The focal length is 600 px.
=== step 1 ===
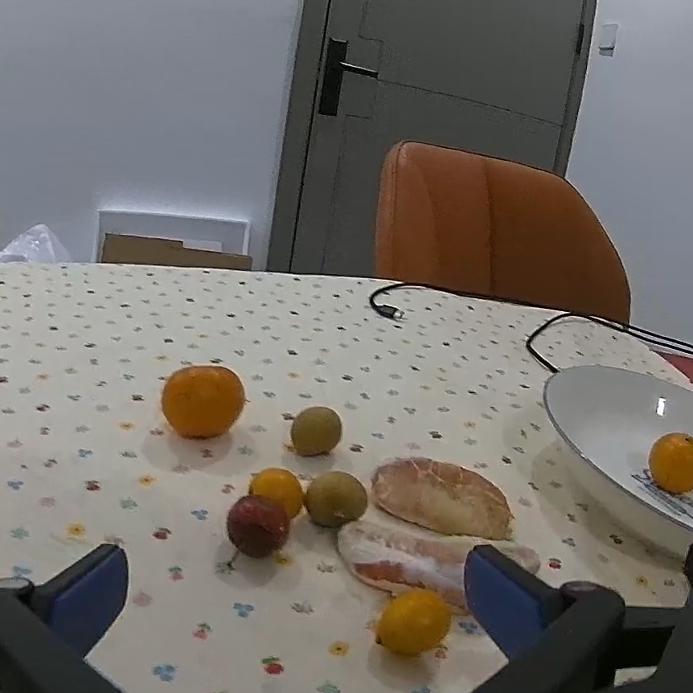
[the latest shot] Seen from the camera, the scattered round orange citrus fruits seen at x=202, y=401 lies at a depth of 30.2 cm.
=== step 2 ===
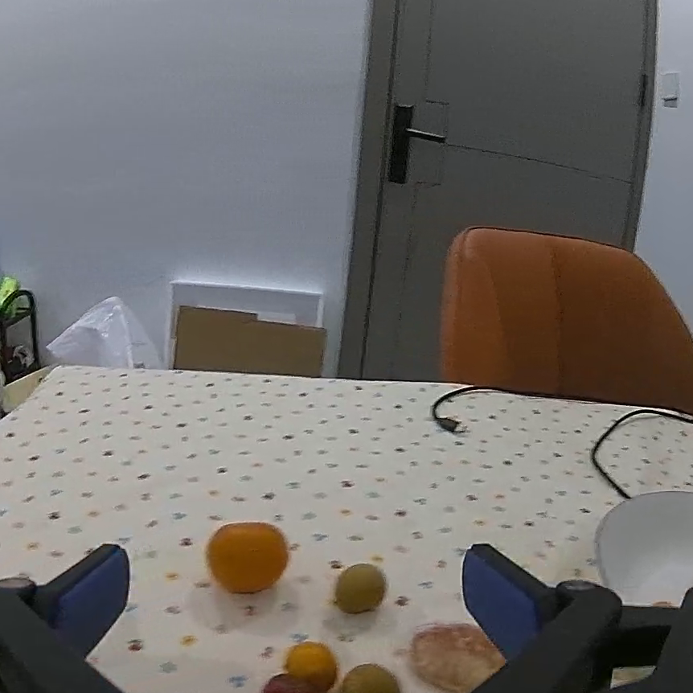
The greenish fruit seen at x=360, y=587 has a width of 2.8 cm.
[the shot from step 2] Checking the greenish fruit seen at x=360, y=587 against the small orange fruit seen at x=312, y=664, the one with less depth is the small orange fruit.
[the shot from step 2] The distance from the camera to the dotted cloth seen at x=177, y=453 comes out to 44.4 cm.
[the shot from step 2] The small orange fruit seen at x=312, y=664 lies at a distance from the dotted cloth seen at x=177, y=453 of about 23.6 cm.
